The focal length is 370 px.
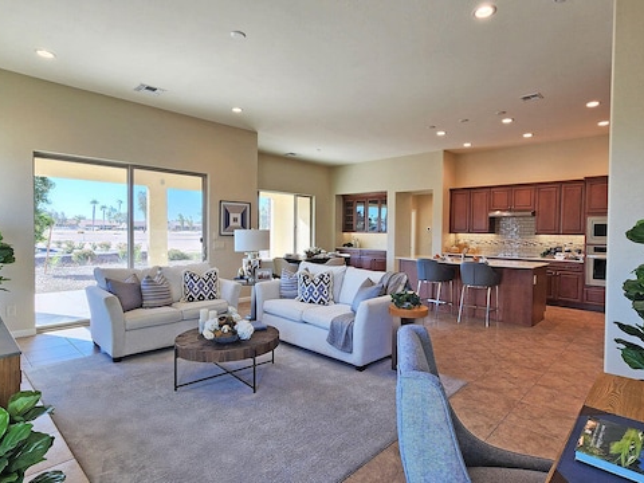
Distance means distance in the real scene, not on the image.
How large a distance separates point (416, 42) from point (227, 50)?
1.87 m

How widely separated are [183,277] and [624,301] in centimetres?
449

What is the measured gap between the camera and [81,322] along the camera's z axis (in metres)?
5.41

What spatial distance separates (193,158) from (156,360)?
136 inches

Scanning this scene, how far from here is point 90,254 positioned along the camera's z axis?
5507 millimetres

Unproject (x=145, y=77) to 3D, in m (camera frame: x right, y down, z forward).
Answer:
(-2.09, -1.97, 4.58)

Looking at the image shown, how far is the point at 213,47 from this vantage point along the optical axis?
3726 millimetres

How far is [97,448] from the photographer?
2400 mm

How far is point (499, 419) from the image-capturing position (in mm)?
2628

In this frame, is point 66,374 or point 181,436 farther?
point 66,374

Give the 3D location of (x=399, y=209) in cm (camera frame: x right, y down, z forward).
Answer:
(191, -77, 885)

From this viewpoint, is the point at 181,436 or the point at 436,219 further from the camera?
the point at 436,219

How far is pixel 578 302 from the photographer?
624cm

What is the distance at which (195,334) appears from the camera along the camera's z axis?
3389mm

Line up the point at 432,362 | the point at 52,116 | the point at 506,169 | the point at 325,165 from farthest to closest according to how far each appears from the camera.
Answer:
the point at 325,165 → the point at 506,169 → the point at 52,116 → the point at 432,362

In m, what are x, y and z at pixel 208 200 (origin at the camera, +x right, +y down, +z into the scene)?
(-1.91, -0.70, 6.45)

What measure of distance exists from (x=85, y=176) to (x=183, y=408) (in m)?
4.04

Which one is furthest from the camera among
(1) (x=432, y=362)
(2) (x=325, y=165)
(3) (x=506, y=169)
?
(2) (x=325, y=165)

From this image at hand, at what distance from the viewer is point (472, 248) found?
8.09 metres

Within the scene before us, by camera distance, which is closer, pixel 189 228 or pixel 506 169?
pixel 189 228

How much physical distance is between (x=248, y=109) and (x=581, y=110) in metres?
4.90

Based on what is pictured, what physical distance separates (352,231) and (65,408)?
786cm

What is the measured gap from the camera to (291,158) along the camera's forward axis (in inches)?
365
